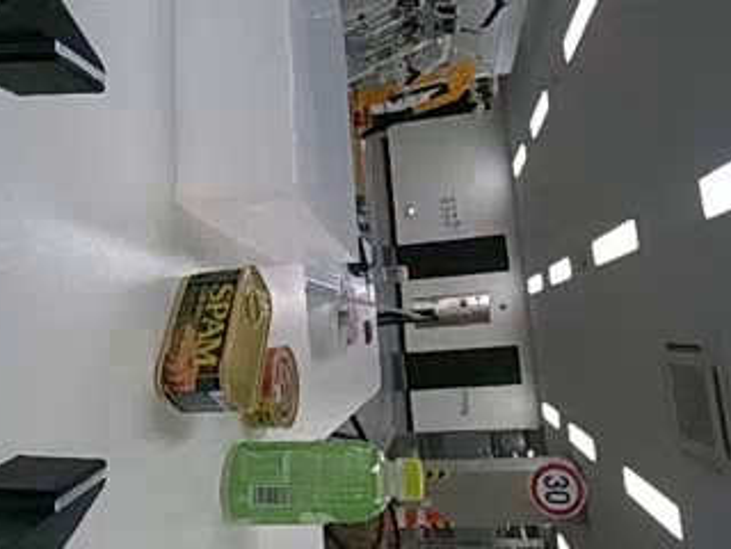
The distance from the camera to the bin @ (236,101) is 1.4 feet.
In this image, the depth of point (492,419) is roughly 33.4 feet.
Relative to the camera, point (519,335) sits at a depth of 33.0 feet.
In camera coordinates, point (389,90) has a depth of 20.9 feet.
The camera is separated from point (69,227) by 1.0 feet.
